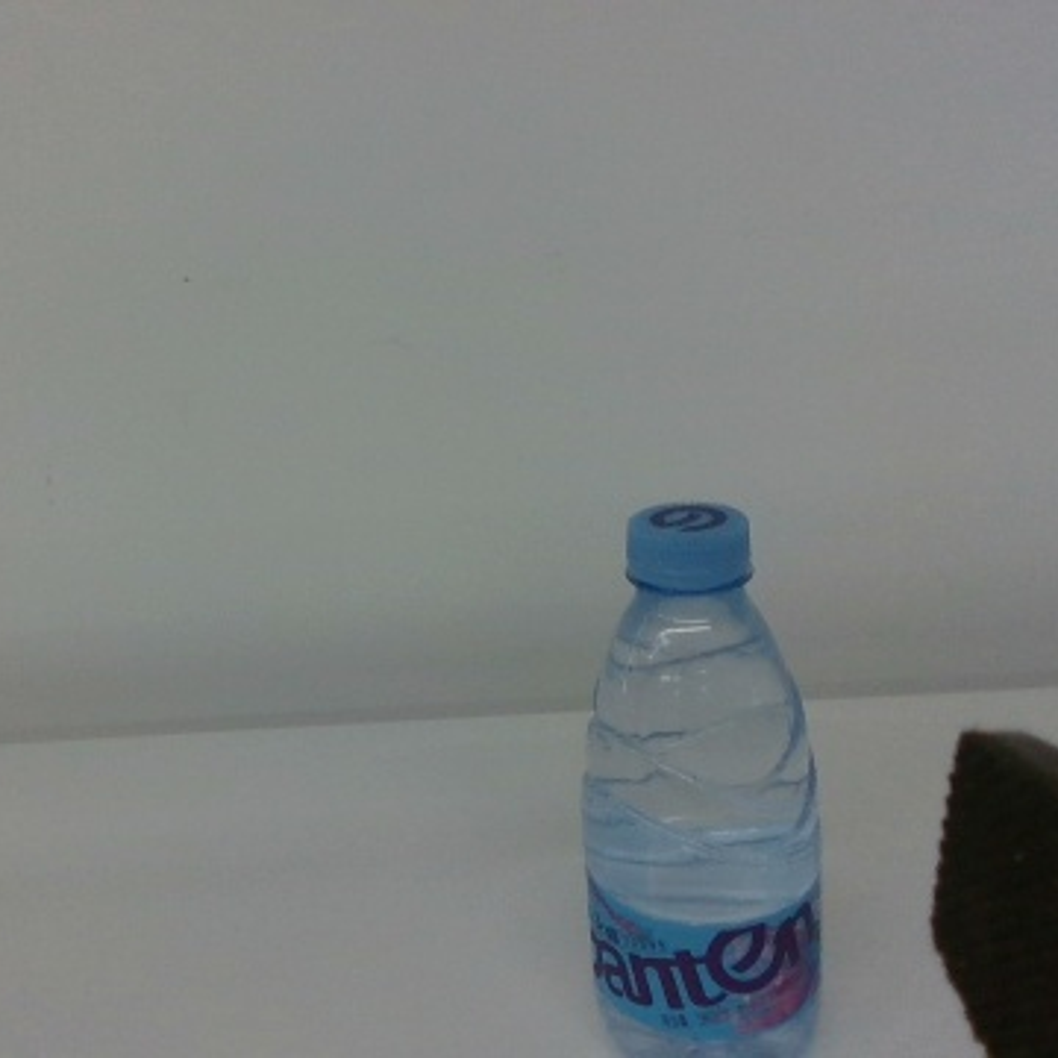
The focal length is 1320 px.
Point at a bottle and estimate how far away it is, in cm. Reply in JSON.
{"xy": [700, 765], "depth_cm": 34.1}
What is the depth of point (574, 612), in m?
0.644
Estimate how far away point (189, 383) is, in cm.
61.4
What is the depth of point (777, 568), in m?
0.630
